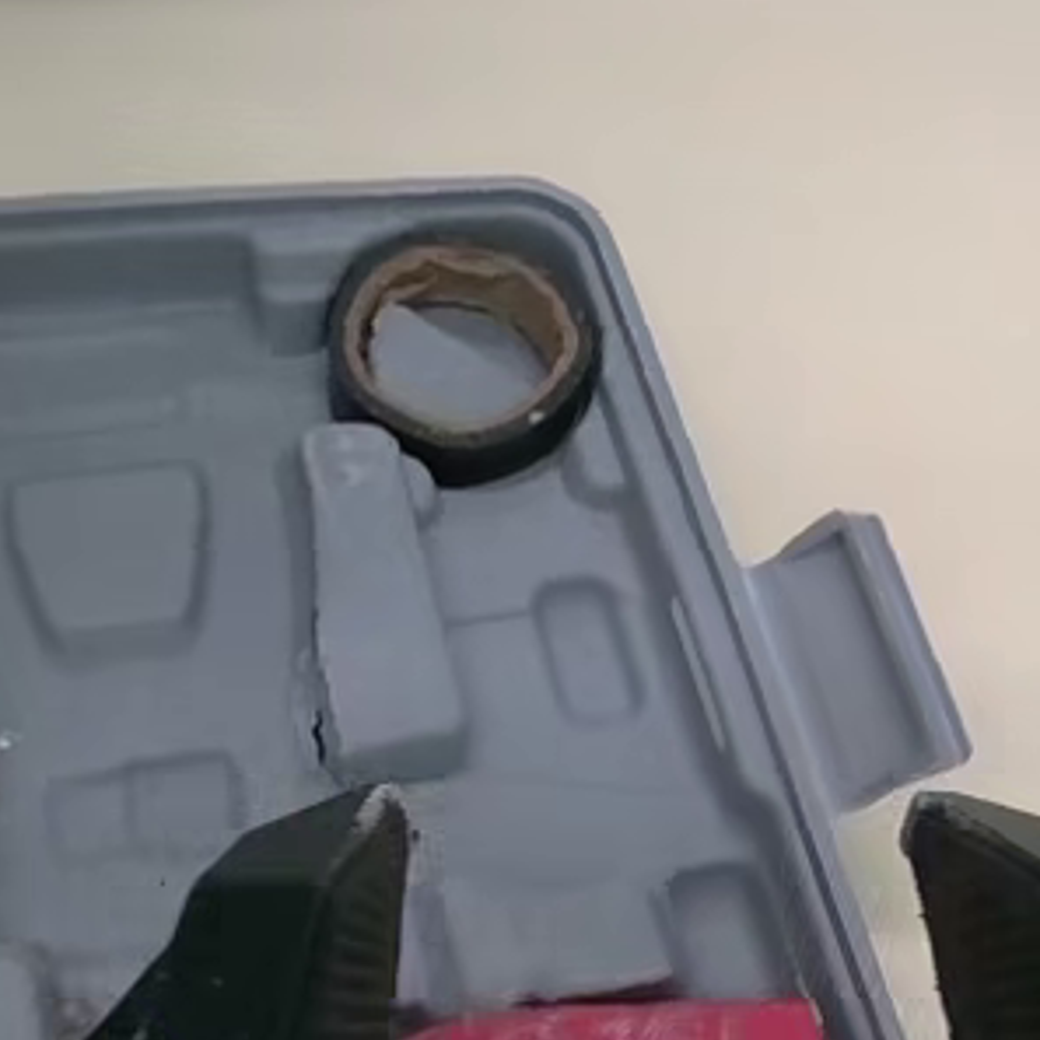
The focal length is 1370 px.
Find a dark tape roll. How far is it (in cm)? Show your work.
Location: (428, 271)
Opposite edges: (348, 277), (568, 427)
Size in pixels = √((568 - 348)² + (427 - 277)²) = 266 px
True size ≈ 4.3 cm
Depth = focal length × true size / size in pixels = 1370 × 4.3 / 266 = 22.1 cm
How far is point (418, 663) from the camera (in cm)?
19.1
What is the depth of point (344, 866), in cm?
8.3
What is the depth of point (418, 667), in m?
0.19
